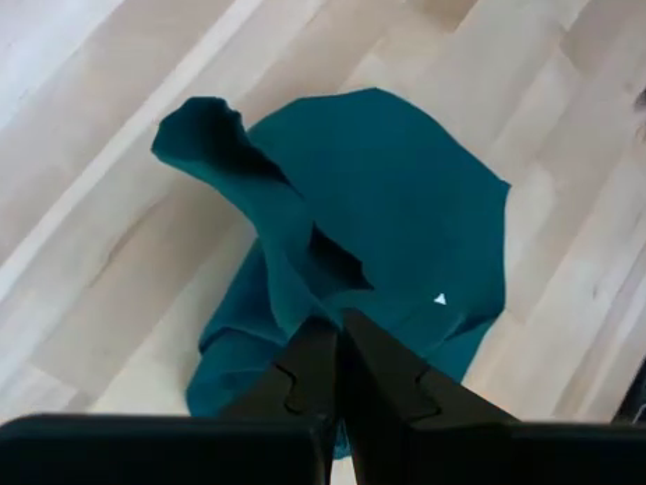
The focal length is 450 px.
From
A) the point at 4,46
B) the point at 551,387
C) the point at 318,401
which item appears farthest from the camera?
the point at 551,387

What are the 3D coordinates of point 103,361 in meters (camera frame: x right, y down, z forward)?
(-0.140, 0.076, 0.277)

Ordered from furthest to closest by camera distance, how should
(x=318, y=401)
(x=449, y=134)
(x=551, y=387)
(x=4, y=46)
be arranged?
1. (x=551, y=387)
2. (x=449, y=134)
3. (x=4, y=46)
4. (x=318, y=401)

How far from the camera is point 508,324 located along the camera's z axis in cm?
43.7

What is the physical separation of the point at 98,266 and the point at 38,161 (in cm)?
7.1

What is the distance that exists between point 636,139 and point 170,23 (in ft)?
1.606

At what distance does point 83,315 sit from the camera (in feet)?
0.887

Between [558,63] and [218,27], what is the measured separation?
13.02 inches

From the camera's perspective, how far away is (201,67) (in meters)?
0.295

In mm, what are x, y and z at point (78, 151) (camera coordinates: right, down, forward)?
(-149, -55, 264)

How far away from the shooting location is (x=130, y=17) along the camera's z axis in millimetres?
274

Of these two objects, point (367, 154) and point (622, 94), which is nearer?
point (367, 154)

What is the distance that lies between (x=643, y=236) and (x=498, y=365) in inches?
9.55

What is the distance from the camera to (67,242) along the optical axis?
0.867 ft

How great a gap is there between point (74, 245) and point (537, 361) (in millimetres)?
428

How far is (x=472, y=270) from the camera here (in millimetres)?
405

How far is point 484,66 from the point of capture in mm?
406

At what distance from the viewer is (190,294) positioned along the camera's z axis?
11.81 inches

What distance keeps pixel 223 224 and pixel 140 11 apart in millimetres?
144

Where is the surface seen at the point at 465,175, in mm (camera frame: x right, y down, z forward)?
(120, -57, 395)

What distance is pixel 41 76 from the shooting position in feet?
0.830

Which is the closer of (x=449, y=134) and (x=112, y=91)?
(x=112, y=91)

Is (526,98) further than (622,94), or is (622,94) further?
(622,94)
